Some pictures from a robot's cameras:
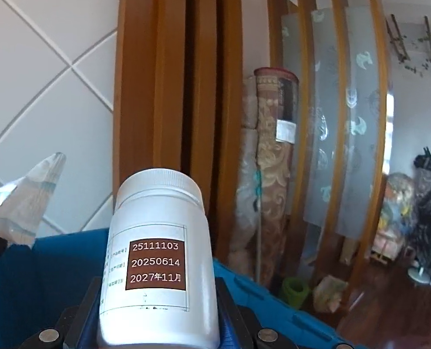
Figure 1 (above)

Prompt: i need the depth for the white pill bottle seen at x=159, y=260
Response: 9.0 cm

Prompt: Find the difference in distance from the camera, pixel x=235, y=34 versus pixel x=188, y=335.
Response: 89.1 cm

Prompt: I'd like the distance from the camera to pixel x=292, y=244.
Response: 142.5 cm

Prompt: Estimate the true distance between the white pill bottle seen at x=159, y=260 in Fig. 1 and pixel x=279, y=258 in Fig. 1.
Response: 134.0 cm

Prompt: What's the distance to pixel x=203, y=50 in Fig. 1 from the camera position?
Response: 87.9 cm

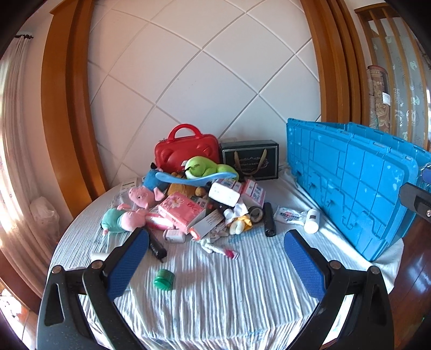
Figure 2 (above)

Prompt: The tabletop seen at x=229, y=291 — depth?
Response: 31.0 cm

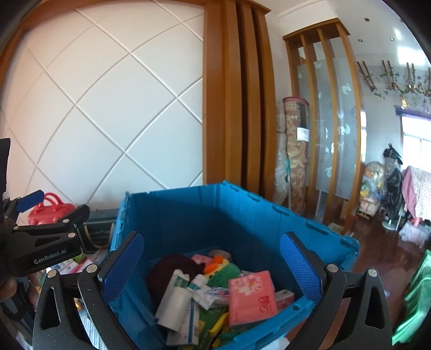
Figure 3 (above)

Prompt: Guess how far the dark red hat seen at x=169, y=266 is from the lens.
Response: 39.7 cm

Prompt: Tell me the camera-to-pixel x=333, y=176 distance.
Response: 104.6 cm

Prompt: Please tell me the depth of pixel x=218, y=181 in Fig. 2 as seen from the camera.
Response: 50.7 cm

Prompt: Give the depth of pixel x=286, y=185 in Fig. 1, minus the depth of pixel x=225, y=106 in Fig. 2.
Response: 35.6 cm

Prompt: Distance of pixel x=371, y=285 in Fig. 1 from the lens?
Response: 248.0 cm

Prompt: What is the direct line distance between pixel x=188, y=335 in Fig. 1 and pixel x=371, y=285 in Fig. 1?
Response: 321.2 cm

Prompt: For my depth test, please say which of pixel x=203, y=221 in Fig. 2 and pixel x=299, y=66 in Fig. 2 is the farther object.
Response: pixel x=299, y=66 in Fig. 2

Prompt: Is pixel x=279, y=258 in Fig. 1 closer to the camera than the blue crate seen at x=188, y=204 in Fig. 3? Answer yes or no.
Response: no

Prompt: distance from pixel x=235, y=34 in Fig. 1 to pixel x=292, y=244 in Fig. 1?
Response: 108.4 cm

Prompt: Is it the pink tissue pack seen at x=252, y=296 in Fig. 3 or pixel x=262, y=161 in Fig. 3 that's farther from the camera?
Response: pixel x=262, y=161 in Fig. 3

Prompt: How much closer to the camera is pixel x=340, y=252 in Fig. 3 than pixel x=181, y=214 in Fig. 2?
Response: 22.2 cm

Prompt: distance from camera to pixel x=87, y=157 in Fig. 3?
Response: 69.6 cm

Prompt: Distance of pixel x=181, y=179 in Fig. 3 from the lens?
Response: 96.3 cm

